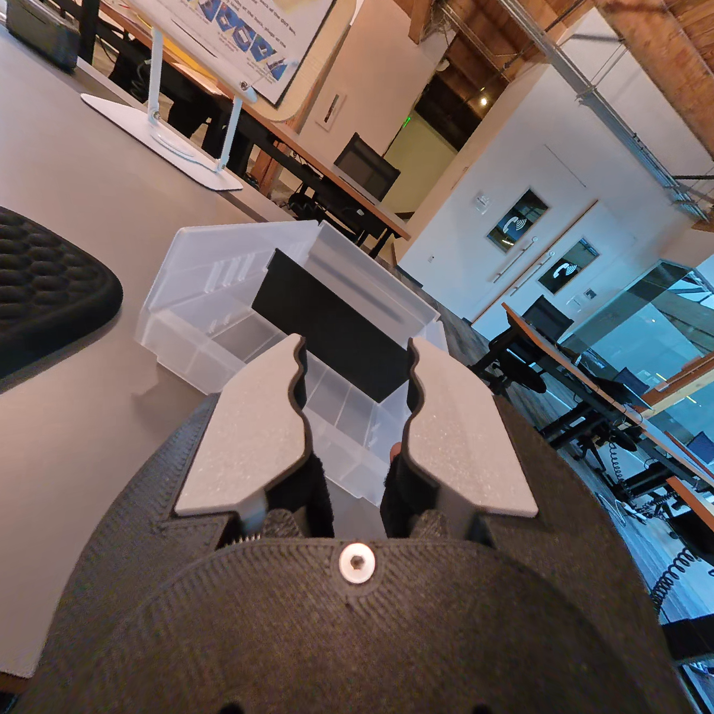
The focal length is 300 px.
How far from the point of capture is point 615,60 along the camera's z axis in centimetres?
338.5

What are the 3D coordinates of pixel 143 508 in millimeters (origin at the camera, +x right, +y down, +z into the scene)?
(-44, 31, 61)

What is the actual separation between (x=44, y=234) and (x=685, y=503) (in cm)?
520.3

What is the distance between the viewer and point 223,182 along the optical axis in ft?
1.910

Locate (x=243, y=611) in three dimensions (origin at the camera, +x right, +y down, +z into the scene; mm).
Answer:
(-17, 38, 44)

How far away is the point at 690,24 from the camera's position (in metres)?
2.732

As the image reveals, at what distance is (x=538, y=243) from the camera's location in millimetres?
4452

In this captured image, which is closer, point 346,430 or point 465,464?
point 465,464

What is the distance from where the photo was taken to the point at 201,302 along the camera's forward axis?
225 millimetres

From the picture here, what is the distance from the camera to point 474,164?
406.0cm

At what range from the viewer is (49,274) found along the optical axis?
194 mm

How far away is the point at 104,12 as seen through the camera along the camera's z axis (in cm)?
131.6

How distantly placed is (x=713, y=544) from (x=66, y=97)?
1.950 metres

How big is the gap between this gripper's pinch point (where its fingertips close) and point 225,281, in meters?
0.151

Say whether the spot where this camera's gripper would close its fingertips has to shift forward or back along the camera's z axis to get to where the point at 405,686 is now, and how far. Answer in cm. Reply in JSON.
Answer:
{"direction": "back", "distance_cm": 10.6}

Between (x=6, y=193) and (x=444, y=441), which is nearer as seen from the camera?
(x=444, y=441)

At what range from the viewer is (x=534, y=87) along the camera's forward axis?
363.6cm

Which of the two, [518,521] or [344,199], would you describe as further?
[344,199]

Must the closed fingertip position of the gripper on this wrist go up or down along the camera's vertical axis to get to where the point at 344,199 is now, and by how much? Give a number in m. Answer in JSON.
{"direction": "up", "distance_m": 0.898}

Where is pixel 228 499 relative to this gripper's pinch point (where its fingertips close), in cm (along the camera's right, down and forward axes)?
(-2.7, 3.8, -8.1)

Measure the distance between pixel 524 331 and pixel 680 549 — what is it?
10.731ft

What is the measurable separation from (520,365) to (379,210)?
73.81 inches

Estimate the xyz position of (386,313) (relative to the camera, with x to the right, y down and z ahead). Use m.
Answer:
(0.043, -0.064, 0.439)

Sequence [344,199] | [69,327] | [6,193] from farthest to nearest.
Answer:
[344,199] > [6,193] > [69,327]

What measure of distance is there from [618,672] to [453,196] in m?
4.998

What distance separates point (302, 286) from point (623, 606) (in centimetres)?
30.0

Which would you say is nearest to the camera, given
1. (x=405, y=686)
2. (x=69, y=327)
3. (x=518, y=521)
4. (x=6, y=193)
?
(x=405, y=686)
